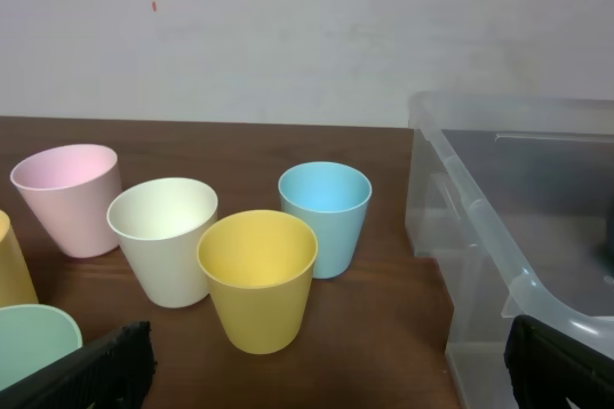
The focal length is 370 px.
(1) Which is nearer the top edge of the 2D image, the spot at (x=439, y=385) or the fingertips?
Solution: The fingertips are closer to the top edge than the spot at (x=439, y=385).
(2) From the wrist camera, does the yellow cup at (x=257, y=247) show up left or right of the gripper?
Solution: Left, no doubt.
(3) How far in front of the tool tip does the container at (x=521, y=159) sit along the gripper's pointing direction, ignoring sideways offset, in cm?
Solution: The container at (x=521, y=159) is 28.8 centimeters ahead.
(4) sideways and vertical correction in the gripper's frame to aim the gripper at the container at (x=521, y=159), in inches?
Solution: Go 8.0 inches to the right and 2.0 inches down.
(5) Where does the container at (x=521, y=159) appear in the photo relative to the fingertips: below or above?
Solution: The container at (x=521, y=159) appears above the fingertips in the photo.
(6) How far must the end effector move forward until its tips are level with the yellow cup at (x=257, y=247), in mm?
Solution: 166 millimeters more.
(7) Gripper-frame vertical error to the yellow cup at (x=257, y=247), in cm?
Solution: Go 7.8 centimeters down.
